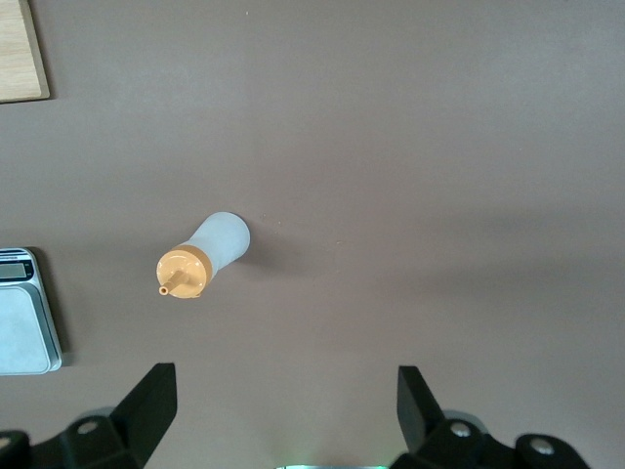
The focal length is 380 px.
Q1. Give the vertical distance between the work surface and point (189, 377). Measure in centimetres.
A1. 0.0 centimetres

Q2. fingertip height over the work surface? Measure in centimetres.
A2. 36.9 centimetres

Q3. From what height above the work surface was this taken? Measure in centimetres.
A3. 51.1 centimetres

